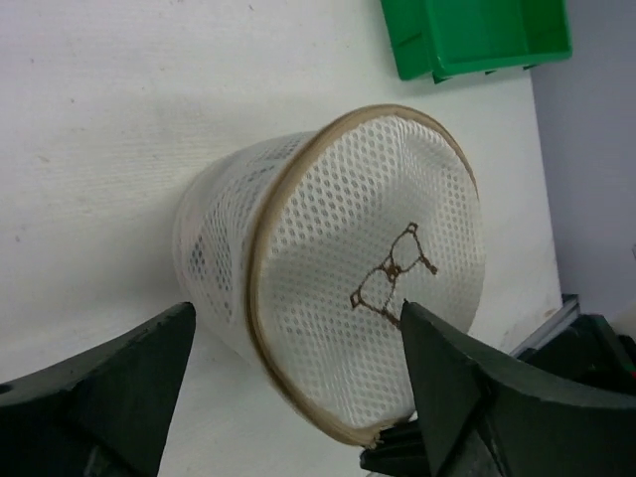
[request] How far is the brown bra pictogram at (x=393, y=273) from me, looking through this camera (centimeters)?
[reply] 20.5 centimeters
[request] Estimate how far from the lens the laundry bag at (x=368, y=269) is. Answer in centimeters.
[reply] 19.7 centimeters
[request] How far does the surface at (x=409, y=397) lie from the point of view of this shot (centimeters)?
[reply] 20.8 centimeters
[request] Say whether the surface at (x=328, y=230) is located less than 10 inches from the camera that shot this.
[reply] yes
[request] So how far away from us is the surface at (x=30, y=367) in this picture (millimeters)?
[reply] 223 millimeters
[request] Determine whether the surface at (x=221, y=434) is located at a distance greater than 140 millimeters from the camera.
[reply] yes
